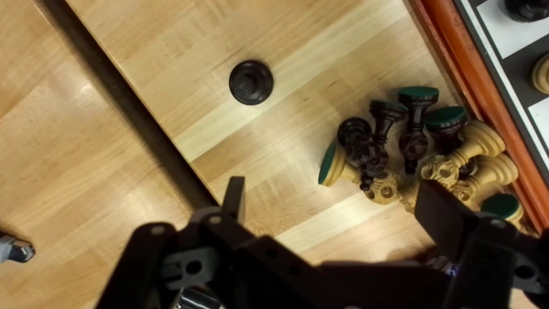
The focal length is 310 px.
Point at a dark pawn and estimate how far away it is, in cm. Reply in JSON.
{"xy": [418, 98], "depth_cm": 22.3}
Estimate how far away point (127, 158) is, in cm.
30.8
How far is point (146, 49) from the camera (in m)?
0.272
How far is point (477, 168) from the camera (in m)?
0.238
